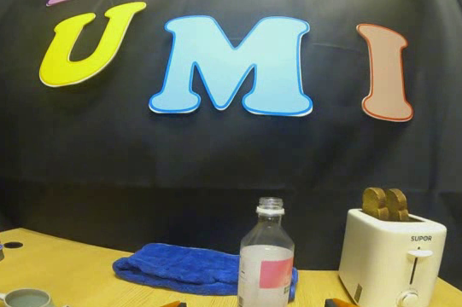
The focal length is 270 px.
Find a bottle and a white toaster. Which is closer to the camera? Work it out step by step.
Bottle: pixel (268, 243), depth ≈ 26.6 cm
White toaster: pixel (393, 249), depth ≈ 32.2 cm
Depths: 26.6 < 32.2
Answer: bottle
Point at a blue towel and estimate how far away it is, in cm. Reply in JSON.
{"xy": [192, 270], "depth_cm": 44.8}
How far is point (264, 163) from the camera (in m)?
0.556
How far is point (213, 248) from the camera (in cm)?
57.4
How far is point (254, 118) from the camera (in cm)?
54.9
